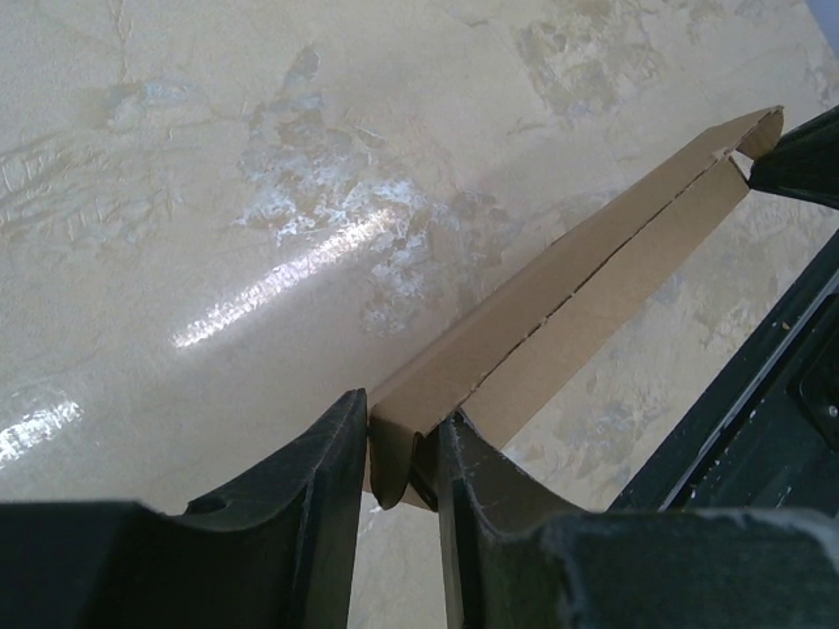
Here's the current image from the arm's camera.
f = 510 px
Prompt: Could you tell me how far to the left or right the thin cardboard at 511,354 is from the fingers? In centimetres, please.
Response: Around 3.3 centimetres to the right.

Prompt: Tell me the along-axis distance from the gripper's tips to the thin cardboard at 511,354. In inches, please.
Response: 0.5 inches from the fingertips.

